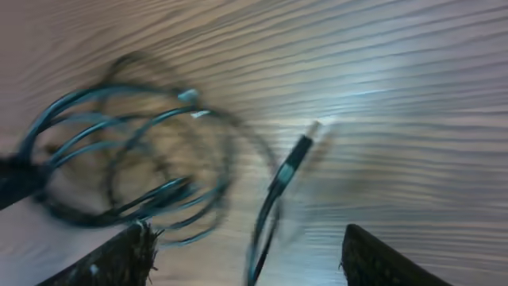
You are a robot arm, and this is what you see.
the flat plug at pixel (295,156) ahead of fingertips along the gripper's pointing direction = 13 centimeters
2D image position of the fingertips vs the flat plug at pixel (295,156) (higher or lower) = lower
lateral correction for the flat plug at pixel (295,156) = right
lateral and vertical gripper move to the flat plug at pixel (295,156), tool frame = right: 4 centimeters, down: 4 centimeters
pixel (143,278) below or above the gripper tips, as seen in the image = below
